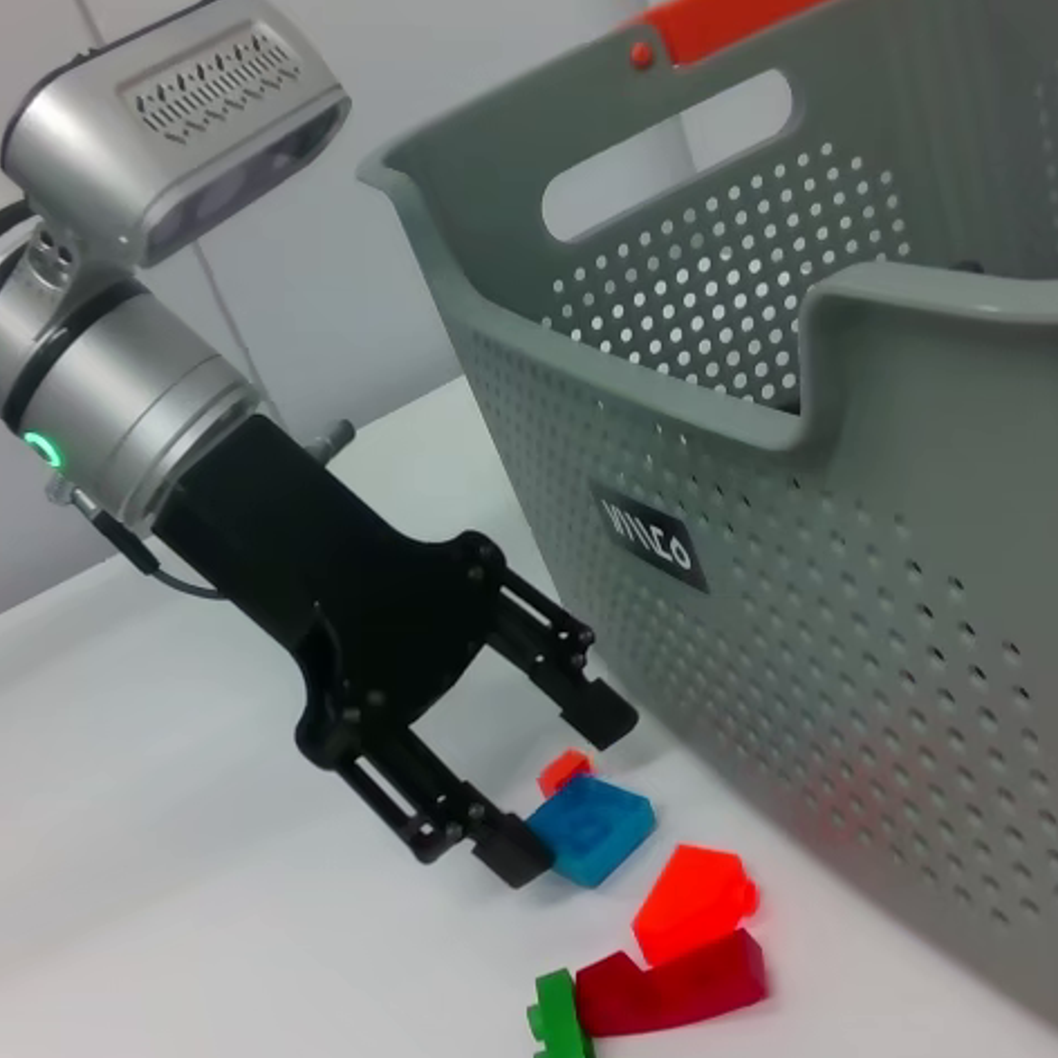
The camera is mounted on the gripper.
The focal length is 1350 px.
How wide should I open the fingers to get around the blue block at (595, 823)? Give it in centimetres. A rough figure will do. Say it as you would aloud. three centimetres
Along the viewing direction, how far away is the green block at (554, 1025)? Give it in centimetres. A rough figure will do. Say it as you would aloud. thirty-three centimetres
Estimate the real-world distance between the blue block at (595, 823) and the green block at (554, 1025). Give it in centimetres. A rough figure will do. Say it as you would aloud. seven centimetres
